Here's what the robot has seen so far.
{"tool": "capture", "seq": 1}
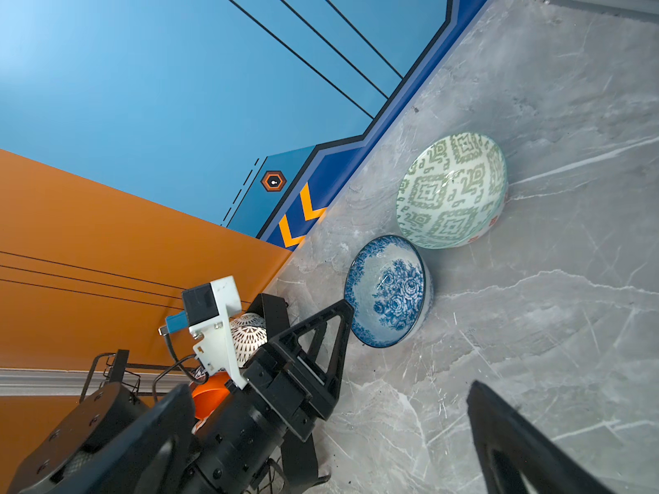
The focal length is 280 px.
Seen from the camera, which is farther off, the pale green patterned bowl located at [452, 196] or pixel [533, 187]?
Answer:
The pale green patterned bowl located at [452, 196].
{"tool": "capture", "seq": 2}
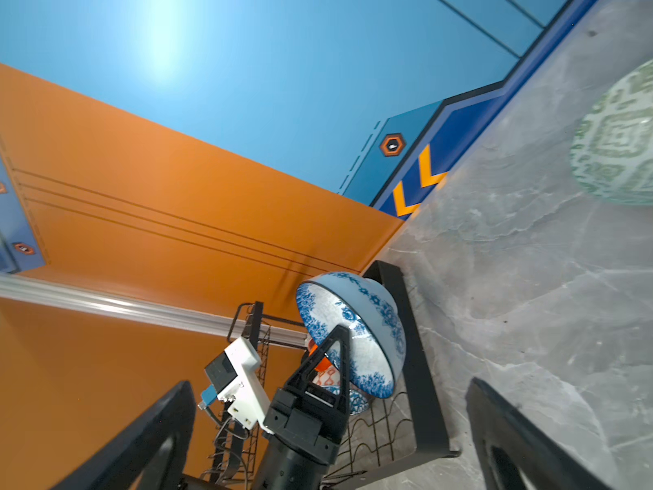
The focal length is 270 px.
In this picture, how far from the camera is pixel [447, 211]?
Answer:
47.4 cm.
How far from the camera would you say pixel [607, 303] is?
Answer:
25.0 cm.
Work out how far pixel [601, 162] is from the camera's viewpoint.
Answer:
25.2 cm.
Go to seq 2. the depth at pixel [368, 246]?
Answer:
68.8 cm.
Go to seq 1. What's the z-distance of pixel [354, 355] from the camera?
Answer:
39.6 cm.
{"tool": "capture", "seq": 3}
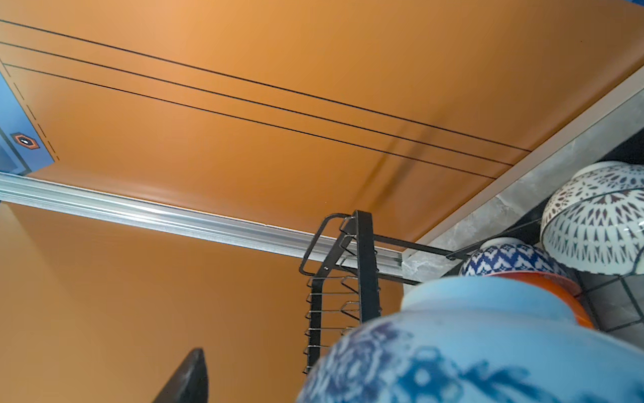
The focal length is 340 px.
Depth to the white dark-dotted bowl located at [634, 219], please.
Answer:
33.5 cm.
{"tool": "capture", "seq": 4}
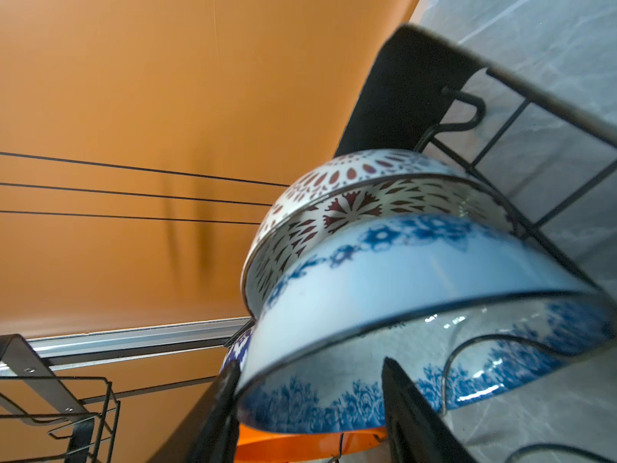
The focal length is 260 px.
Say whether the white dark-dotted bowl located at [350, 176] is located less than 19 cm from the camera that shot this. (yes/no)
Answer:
Yes.
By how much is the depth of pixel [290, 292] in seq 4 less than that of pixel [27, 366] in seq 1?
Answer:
62.1 cm.
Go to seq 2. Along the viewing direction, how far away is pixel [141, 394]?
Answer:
75.8 cm.
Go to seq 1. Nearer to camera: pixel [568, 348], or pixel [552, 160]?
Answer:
Pixel [568, 348].
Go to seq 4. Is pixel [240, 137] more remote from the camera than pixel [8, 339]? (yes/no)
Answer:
Yes.
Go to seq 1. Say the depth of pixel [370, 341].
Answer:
31.1 cm.
